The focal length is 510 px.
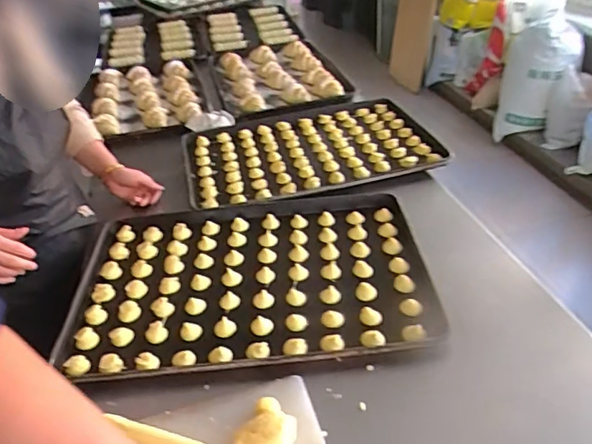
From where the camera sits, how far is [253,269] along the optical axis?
3.018 ft

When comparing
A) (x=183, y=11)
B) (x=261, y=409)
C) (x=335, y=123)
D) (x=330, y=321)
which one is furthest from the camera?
(x=183, y=11)

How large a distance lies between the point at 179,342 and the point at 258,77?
1.182 metres

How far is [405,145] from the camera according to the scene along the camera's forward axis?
1.264 m

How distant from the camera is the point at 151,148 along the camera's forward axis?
1.368 metres

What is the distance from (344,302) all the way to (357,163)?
47.6 centimetres

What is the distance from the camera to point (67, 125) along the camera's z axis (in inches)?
39.14

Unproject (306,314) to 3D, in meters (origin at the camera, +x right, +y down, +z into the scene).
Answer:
(0.017, 0.151, 0.828)

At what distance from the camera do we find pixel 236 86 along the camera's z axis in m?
1.670

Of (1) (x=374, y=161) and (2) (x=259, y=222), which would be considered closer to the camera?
(2) (x=259, y=222)

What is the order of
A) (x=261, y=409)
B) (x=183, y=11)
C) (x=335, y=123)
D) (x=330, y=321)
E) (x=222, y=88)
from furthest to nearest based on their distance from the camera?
(x=183, y=11), (x=222, y=88), (x=335, y=123), (x=330, y=321), (x=261, y=409)

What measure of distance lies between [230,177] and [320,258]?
0.384m

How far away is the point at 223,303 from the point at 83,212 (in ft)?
1.297

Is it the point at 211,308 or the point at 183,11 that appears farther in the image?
the point at 183,11

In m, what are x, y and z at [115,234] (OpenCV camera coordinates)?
(-0.368, 0.025, 1.032)

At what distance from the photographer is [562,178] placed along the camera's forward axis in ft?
8.334

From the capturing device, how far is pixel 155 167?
51.21 inches

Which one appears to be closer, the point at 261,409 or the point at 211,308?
the point at 261,409

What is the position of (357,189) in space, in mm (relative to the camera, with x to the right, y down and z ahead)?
(133, -69, 1088)

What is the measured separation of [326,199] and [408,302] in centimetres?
32.9

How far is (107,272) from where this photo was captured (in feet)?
3.069

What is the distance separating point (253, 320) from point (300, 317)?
0.076m

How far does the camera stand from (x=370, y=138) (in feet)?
4.356
